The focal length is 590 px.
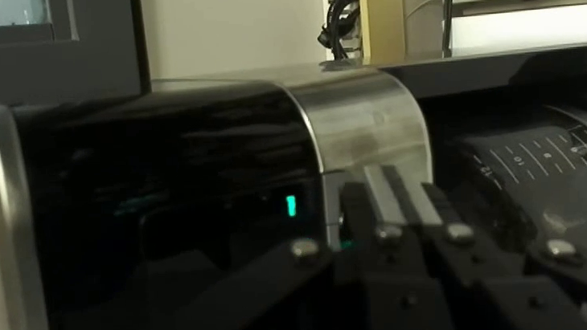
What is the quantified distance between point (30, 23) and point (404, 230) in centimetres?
51.4

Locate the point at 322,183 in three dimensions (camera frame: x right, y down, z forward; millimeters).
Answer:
(9, 5, 178)

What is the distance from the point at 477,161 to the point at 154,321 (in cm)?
16.9

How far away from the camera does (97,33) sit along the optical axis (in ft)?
1.842

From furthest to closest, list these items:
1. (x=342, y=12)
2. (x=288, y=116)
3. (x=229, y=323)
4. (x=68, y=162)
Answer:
(x=342, y=12), (x=288, y=116), (x=68, y=162), (x=229, y=323)

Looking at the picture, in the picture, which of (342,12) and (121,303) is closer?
(121,303)

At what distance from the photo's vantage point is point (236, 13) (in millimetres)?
629

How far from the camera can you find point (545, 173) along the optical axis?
271 mm

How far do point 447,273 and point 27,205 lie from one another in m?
0.104

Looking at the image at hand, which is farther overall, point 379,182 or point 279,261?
point 379,182

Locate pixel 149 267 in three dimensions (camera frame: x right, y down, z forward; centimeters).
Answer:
(-4.0, 2.8, 16.2)

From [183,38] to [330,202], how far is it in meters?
0.469

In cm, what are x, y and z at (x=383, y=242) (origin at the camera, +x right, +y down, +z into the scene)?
(1.9, 1.7, 12.7)

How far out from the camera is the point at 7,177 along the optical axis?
15.0 centimetres

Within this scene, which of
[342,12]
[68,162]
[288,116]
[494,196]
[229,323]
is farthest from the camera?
[342,12]

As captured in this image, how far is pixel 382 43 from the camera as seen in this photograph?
22.32 inches

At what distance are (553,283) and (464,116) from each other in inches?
7.45

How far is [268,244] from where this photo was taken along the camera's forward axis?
174 mm

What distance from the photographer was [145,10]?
584mm

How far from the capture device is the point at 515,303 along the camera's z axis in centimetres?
10.1

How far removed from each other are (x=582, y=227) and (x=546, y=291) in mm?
188

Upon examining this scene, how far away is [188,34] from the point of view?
1.995 feet
